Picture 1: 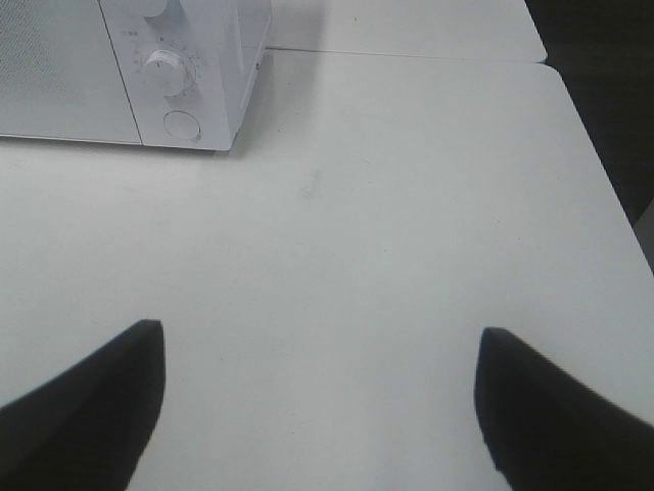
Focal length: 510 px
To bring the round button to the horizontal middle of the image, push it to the right.
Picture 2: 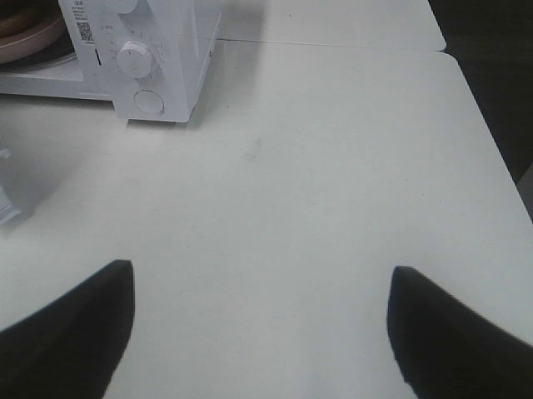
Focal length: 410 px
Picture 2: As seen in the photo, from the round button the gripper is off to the right.
